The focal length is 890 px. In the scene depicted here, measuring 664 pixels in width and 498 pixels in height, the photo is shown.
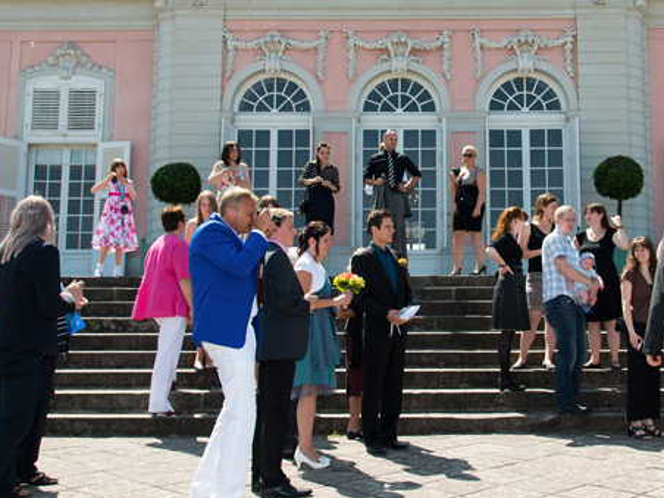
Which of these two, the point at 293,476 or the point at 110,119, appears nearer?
the point at 293,476

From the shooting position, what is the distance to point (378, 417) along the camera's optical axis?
651cm

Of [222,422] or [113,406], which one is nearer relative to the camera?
[222,422]

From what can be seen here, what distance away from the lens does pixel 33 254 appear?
15.8 ft

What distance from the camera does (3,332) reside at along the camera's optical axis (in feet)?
15.7

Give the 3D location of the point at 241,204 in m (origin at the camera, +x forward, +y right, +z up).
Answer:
(5.07, -0.50, 0.25)

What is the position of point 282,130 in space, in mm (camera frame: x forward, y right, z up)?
(15011, -815, 2012)

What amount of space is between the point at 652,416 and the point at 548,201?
2.35 m

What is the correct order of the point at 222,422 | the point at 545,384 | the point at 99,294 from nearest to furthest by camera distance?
the point at 222,422 < the point at 545,384 < the point at 99,294

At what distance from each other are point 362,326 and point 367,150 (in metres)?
8.55

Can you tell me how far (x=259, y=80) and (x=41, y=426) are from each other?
10.2 m

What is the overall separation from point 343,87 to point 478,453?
9595 millimetres

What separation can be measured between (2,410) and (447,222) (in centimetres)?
1023

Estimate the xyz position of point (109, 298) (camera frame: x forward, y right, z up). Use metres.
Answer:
(10.88, -2.63, -0.58)

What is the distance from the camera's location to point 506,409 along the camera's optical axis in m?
7.52

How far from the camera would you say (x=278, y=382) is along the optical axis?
5.26 meters

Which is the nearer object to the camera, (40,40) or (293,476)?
(293,476)

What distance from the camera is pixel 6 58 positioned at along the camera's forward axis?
16.0 m

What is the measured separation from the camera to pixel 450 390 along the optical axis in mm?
7894

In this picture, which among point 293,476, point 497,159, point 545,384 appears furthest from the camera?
point 497,159

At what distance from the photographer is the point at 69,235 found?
51.1ft

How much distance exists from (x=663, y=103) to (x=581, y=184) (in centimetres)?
236

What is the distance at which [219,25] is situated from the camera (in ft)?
49.4
